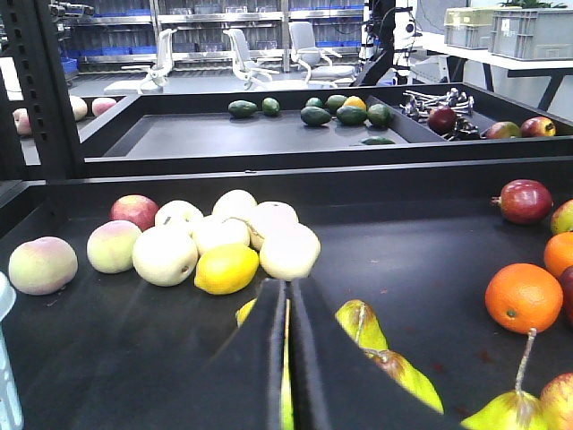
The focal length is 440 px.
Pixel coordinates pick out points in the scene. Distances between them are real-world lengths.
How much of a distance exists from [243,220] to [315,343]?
1.926 ft

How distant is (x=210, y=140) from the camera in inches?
49.95

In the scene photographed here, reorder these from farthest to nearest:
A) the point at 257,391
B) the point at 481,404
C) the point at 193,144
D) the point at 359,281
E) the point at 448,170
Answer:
the point at 193,144 > the point at 448,170 > the point at 359,281 > the point at 481,404 > the point at 257,391

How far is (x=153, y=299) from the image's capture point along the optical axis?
0.596 meters

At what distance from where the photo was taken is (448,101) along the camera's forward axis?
1.492 meters

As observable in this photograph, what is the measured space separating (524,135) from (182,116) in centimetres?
106.0

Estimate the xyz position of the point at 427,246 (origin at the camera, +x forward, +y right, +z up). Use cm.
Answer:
(70.3, 22.7, -7.1)

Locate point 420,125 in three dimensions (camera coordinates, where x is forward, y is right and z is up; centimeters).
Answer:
(115.9, 35.6, 19.8)

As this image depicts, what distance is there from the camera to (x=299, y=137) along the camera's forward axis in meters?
1.277

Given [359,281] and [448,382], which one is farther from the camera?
[359,281]

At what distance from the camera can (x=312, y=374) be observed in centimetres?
7.5

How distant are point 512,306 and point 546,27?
2.084m

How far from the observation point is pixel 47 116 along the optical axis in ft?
2.595

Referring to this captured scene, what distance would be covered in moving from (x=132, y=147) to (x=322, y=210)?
25.48 inches

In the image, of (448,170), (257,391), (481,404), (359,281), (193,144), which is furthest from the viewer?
(193,144)

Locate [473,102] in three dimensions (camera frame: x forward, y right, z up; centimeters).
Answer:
(147.4, 62.7, 32.8)

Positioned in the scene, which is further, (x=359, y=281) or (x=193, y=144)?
(x=193, y=144)

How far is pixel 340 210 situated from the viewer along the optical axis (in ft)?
2.750

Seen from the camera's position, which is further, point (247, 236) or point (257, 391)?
point (247, 236)

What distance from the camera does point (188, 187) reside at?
820mm

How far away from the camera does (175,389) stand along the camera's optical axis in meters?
0.454

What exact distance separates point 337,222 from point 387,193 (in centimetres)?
13.1

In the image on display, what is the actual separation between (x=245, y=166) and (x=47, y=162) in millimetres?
369
